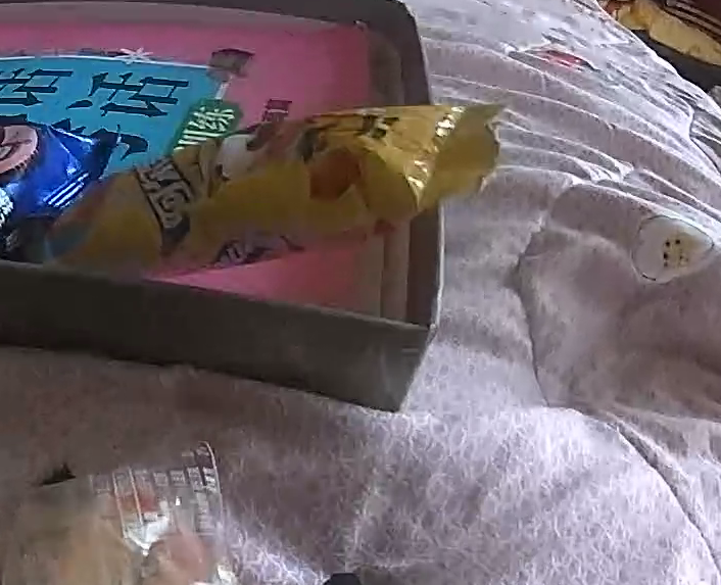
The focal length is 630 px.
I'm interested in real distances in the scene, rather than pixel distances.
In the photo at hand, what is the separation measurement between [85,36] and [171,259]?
205 mm

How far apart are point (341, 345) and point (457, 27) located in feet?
1.20

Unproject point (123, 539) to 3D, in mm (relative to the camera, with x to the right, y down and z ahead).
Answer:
(-35, 37, 84)

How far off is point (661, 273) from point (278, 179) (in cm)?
14.7

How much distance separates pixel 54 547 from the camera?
0.08m

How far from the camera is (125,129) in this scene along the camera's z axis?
205 mm

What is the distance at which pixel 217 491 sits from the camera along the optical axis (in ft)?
0.32

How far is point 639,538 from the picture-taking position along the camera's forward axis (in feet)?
0.43

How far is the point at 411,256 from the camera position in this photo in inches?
5.90

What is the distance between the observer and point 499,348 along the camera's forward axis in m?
0.18

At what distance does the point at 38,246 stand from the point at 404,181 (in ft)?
0.29

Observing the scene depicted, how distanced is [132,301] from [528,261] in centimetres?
12.6

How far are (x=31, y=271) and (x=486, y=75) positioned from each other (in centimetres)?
26.8

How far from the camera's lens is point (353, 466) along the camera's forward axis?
120 mm

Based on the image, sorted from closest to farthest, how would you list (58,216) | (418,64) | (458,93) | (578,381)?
1. (58,216)
2. (578,381)
3. (418,64)
4. (458,93)

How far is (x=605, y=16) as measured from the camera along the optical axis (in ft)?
2.45

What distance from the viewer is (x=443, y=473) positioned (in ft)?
0.41

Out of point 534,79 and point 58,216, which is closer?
point 58,216

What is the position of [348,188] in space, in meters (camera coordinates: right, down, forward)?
(-0.001, -0.017, 0.103)

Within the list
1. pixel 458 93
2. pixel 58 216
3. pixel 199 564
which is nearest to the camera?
pixel 199 564

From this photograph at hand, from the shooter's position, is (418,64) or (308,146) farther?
(418,64)

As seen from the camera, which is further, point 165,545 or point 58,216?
point 58,216

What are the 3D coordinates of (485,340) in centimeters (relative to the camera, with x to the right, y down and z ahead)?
(3.7, 1.3, 18.0)
